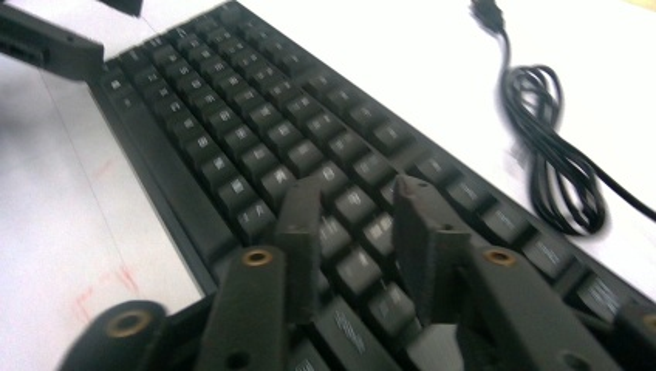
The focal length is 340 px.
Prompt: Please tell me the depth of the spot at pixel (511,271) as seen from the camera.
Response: Roughly 2.6 inches

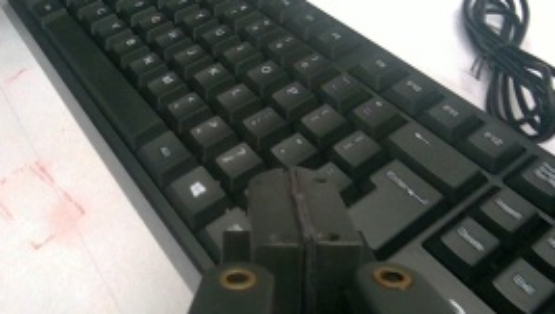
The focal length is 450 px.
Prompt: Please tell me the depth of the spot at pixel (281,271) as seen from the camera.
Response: Roughly 3.1 inches

